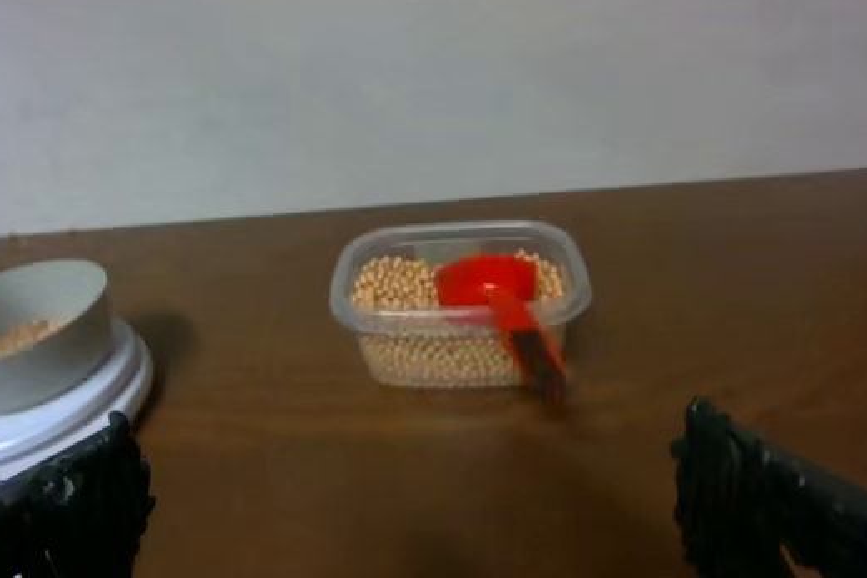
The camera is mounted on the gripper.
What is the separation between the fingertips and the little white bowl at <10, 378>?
roughly 29.5 centimetres
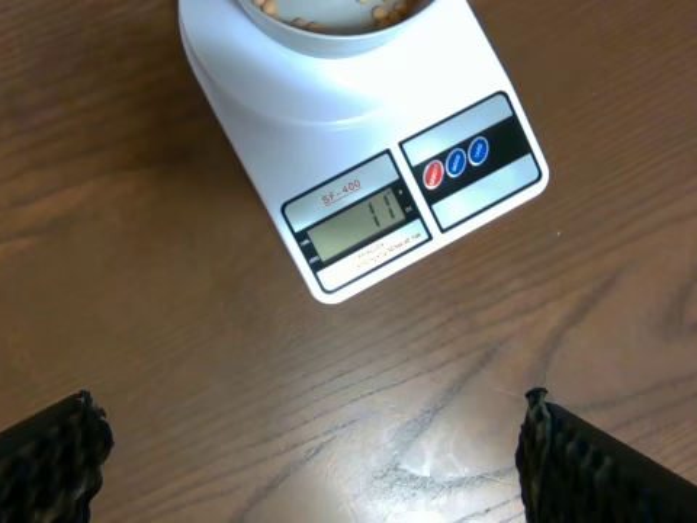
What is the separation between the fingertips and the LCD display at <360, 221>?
roughly 17.3 centimetres
